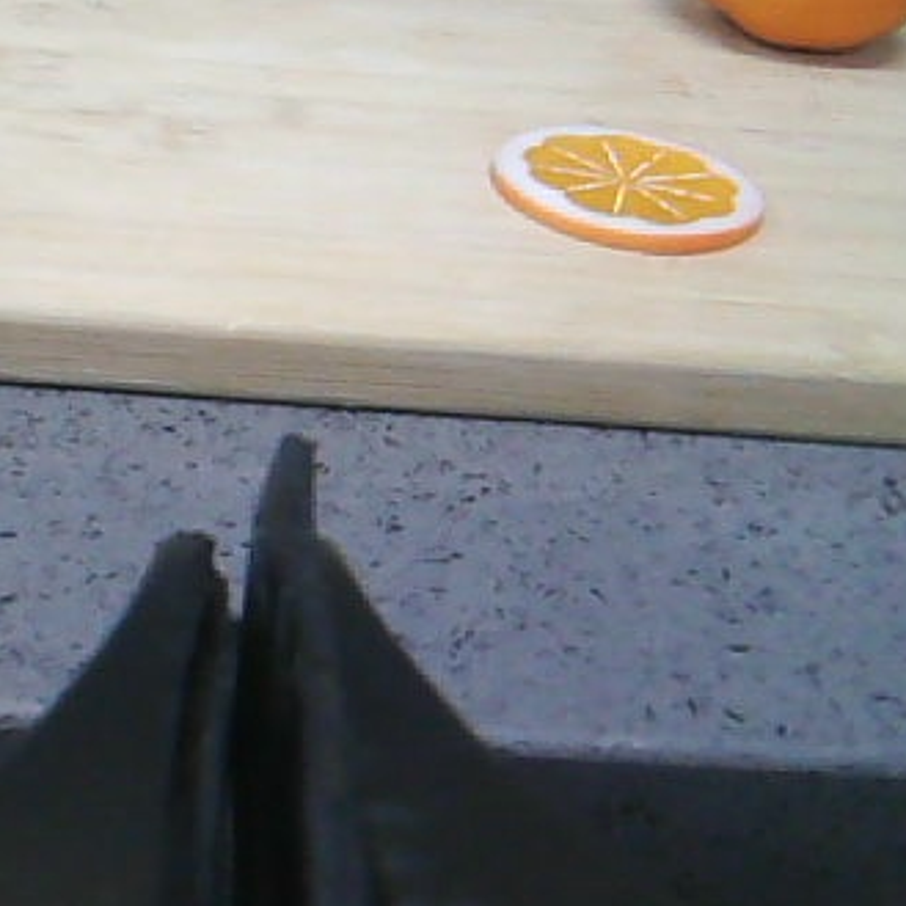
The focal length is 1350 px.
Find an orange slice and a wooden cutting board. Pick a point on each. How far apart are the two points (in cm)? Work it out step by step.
Orange slice: at (604, 183), depth ≈ 29.6 cm
Wooden cutting board: at (34, 155), depth ≈ 29.7 cm
Offset across the image ≈ 12.5 cm
Depth offset = 29.7 - 29.6 = 0.1 cm
Total distance = √(offset across the image² + depth offset²) = √(12.5² + 0.1²) = 12.5 cm
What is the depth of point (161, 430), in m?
0.240
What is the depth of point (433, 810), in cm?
7.6
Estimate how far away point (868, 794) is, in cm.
18.7
